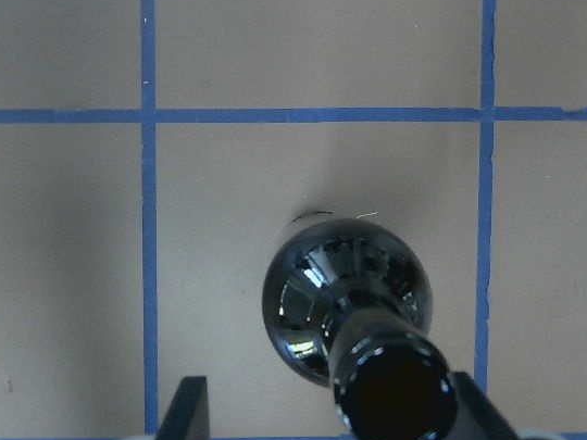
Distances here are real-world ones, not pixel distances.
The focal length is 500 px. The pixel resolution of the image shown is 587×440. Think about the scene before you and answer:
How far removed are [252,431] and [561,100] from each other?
32.9cm

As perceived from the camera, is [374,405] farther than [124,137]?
No

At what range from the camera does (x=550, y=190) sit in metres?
0.365

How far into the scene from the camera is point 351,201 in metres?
0.363

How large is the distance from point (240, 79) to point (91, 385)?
0.811ft

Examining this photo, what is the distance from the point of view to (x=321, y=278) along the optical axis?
0.190 m

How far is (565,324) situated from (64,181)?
37.9 cm

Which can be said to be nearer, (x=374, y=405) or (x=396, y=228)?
(x=374, y=405)

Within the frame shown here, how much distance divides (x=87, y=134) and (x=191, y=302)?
0.466 ft

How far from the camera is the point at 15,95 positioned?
0.353 meters

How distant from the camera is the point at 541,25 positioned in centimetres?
35.6

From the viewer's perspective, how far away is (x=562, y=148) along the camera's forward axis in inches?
14.28

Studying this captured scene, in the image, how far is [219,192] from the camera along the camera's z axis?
14.19 inches

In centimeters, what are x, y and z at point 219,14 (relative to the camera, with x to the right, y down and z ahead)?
(-5.3, -14.5, 35.1)

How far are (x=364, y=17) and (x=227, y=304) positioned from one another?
22.8 centimetres

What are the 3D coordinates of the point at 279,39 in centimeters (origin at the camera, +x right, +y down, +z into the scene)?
(-1.0, -12.8, 35.3)

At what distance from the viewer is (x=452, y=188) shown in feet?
1.192

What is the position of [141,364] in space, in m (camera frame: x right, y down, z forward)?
(-0.111, 0.106, 0.369)

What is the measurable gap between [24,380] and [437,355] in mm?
351

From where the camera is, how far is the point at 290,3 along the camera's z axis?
1.153 feet
